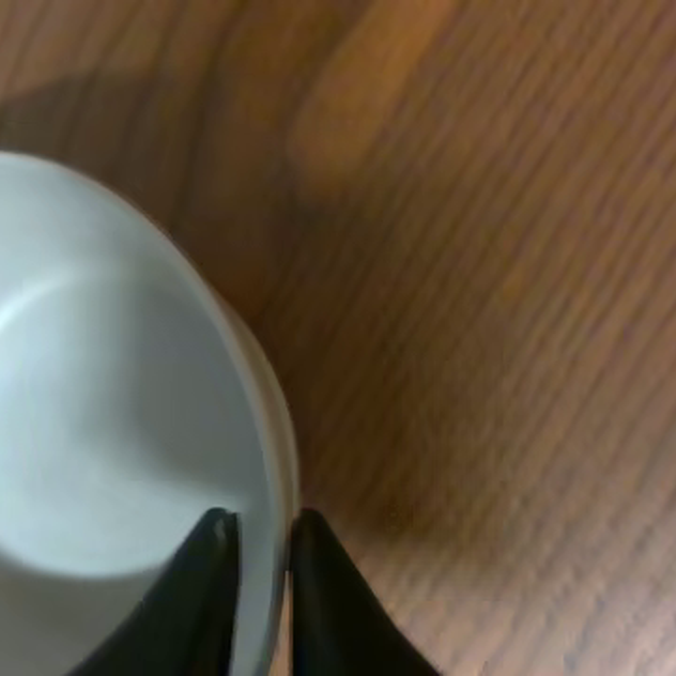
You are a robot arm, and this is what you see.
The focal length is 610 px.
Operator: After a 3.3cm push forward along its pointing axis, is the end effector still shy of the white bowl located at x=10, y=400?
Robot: yes
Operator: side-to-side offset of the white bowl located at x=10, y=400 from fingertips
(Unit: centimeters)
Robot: 6.0cm to the left
